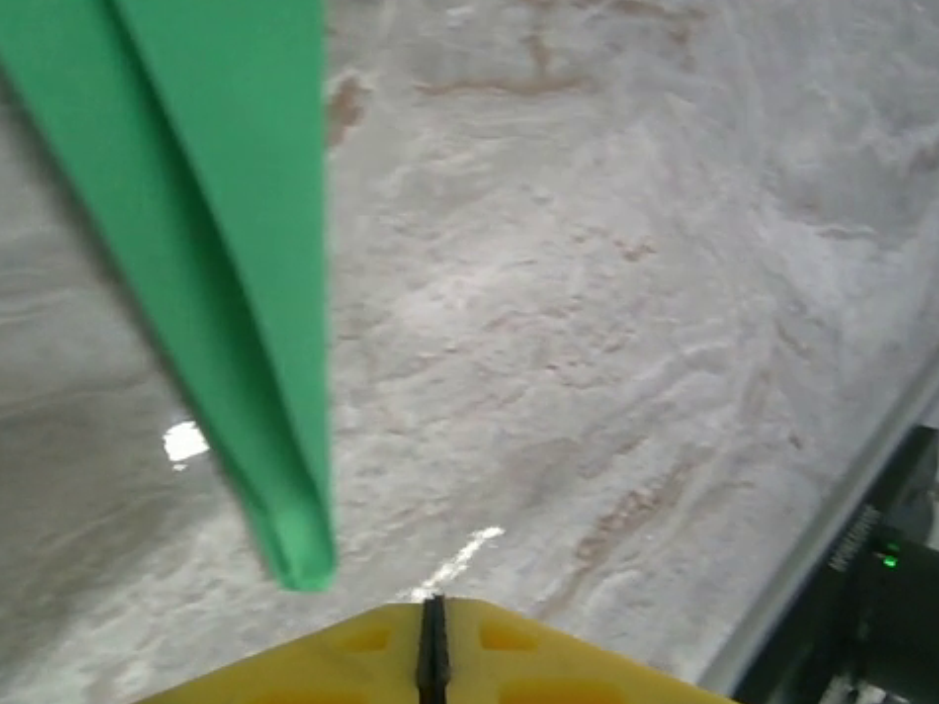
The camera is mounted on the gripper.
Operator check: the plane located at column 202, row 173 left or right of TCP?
left
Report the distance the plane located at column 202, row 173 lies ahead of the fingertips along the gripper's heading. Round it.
1 inch
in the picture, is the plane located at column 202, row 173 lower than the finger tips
no
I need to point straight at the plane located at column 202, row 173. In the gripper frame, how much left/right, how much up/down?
28 mm to the left; 51 mm up
